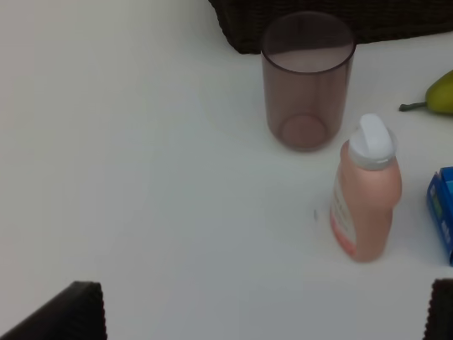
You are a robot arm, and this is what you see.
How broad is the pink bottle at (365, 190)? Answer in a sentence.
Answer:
My estimate is 3.7 cm.
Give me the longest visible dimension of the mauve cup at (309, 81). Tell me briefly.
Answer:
Looks like 8.9 cm.
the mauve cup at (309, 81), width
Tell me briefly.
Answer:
Somewhere near 5.3 cm.
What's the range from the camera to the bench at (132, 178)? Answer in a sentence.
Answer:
It's roughly 35.1 cm from the lens.
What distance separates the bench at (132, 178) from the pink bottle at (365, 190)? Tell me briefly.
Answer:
Best guess: 16.8 cm.
